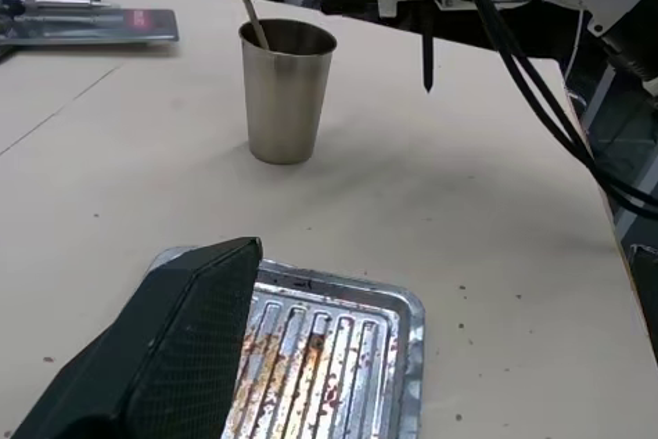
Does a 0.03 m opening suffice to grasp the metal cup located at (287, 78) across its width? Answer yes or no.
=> no
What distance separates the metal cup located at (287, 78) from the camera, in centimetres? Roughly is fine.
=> 34 cm
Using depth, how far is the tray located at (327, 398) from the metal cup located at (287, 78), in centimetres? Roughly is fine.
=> 20 cm
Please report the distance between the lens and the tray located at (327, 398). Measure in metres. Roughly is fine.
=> 0.25 m
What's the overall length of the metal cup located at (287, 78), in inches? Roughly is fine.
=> 4 in
